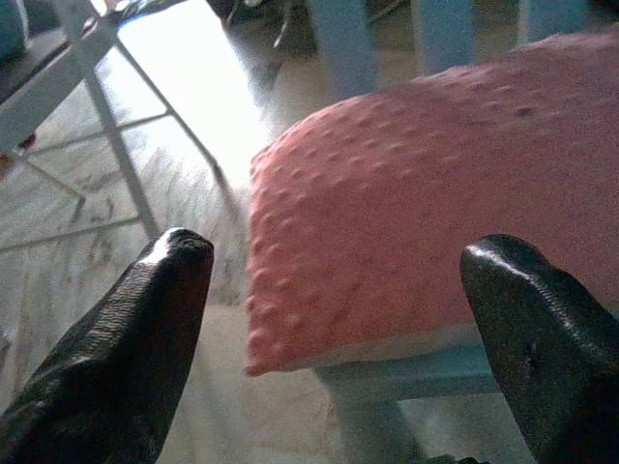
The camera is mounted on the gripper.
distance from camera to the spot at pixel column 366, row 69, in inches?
about 14.4in

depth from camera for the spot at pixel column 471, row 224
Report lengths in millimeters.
about 227mm

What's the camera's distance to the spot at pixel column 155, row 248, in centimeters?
about 8.7cm

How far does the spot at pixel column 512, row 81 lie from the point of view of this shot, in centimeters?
about 28.1cm

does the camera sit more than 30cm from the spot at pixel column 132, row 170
yes

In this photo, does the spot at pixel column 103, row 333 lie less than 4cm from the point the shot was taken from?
no

